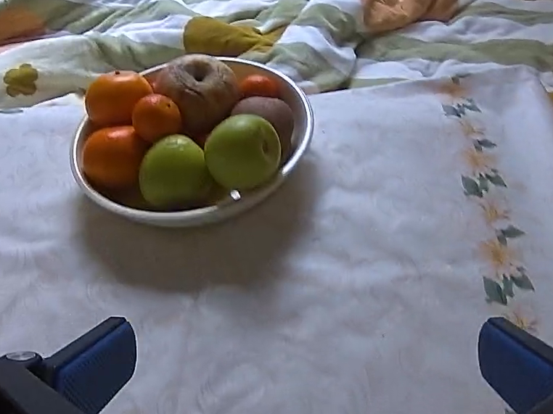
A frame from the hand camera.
(1) If y increases upward from the bottom of the image, is the y of the wrinkled brownish apple at pixel <200, 84> minus the y of the large green apple at pixel <241, 149> positive or negative?
Solution: positive
(2) Moving your eyes downward from the top of the picture, which do you hit first: the large green apple at pixel <241, 149> or the wrinkled brownish apple at pixel <200, 84>?
Solution: the wrinkled brownish apple
